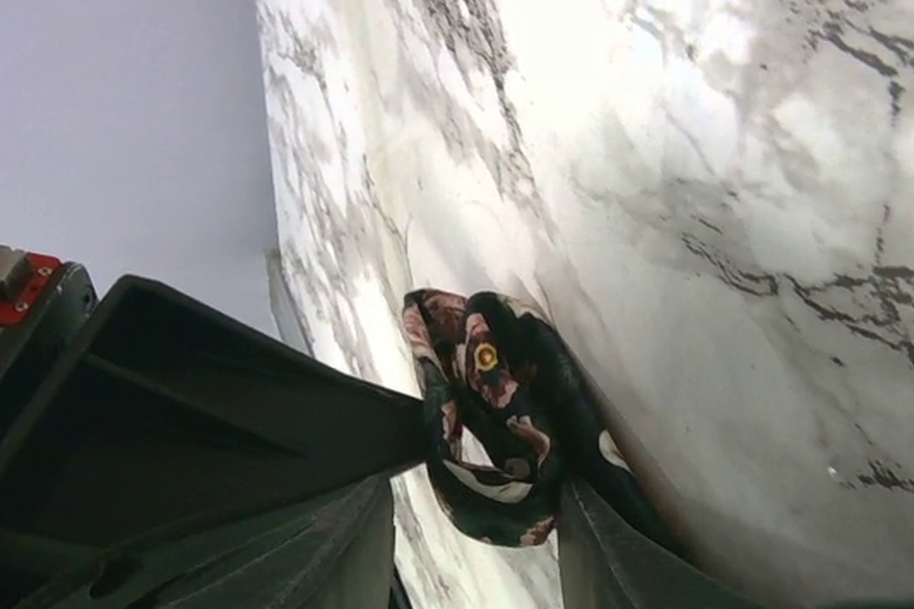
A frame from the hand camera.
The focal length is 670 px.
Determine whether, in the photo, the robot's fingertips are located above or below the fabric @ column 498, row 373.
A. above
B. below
B
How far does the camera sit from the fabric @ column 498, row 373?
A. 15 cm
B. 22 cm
A
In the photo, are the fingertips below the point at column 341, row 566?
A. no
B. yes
A
